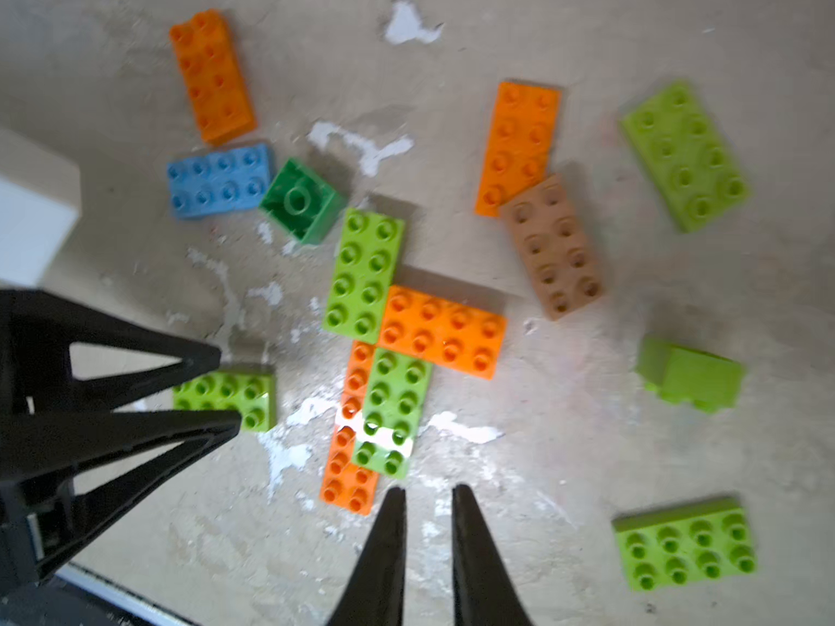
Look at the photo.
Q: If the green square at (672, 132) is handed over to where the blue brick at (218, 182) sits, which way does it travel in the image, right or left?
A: left
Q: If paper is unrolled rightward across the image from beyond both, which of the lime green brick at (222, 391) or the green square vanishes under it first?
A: the lime green brick
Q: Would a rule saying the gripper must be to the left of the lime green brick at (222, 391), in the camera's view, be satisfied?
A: no
